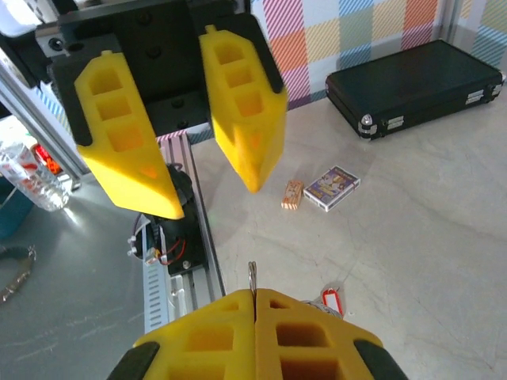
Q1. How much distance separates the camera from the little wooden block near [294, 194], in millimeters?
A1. 583 millimeters

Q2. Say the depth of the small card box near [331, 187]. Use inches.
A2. 22.4 inches

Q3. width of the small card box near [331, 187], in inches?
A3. 2.4 inches

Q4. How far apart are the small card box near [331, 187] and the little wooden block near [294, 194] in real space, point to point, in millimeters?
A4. 69 millimeters

